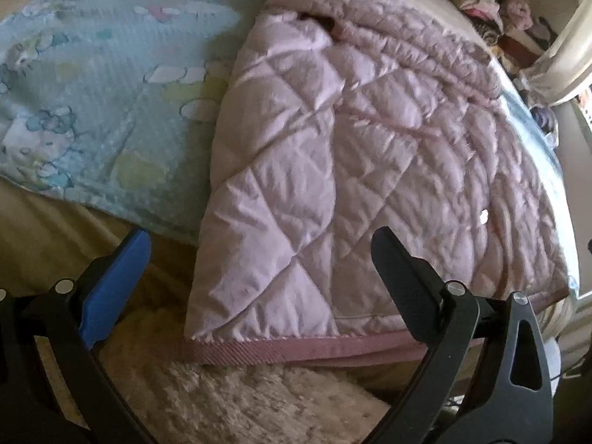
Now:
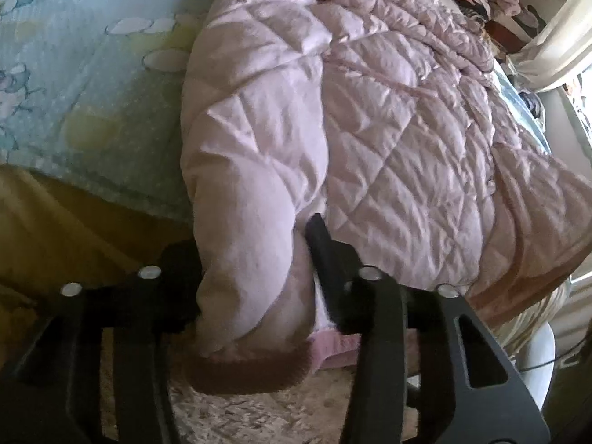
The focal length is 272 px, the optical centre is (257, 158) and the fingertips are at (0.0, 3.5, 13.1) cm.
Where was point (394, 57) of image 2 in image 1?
[400, 100]
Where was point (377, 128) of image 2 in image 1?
[379, 172]
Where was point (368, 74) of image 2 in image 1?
[375, 120]
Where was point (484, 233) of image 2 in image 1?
[475, 258]
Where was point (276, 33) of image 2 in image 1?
[293, 89]
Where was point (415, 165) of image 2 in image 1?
[412, 202]
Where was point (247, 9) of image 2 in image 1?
[269, 62]
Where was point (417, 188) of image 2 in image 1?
[413, 223]
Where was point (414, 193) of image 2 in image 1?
[410, 227]
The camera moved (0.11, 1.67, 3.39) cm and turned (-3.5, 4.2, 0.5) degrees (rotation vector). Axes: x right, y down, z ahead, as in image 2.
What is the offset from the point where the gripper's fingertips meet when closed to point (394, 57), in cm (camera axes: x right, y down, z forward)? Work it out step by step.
Match in image 1: (400, 100)
Lens distortion: too large to triangulate
Estimated depth ≈ 20.5 cm
Right of the camera ≈ 12.0 cm
Down from the camera ≈ -8.8 cm
Offset = (right, down, depth) - fingertips = (12.0, -8.8, 20.5) - (0.0, 3.5, 13.1) = (12.0, -12.3, 7.4) cm
Would closing now pinch that exact spot? no
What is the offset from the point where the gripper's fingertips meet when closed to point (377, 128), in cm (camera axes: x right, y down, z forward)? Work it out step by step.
Match in image 1: (379, 172)
Lens distortion: too large to triangulate
Estimated depth ≈ 15.6 cm
Right of the camera ≈ 7.4 cm
Down from the camera ≈ -1.8 cm
Offset = (right, down, depth) - fingertips = (7.4, -1.8, 15.6) - (0.0, 3.5, 13.1) = (7.4, -5.3, 2.5) cm
Would closing now pinch that exact spot? no
